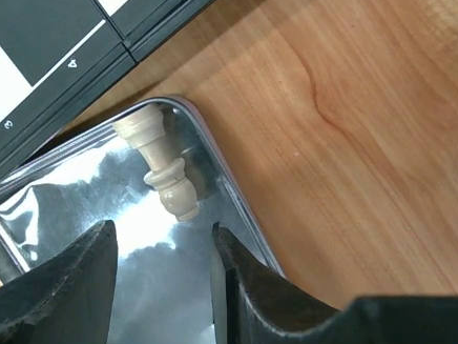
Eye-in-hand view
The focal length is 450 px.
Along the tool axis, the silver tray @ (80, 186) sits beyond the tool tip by 3.2 cm.
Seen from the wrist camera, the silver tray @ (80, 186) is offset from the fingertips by 3.4 cm left.
